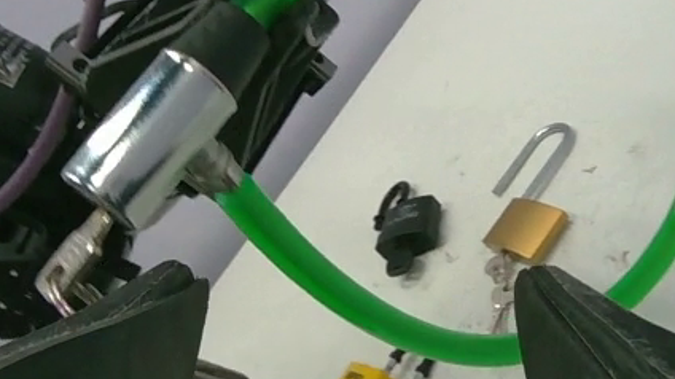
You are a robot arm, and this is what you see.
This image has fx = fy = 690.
Moving straight along its axis, the tool tip reaches the level of the brass padlock at column 527, row 228 after 0.231 m.
The lateral correction needed for the brass padlock at column 527, row 228 is to the right.
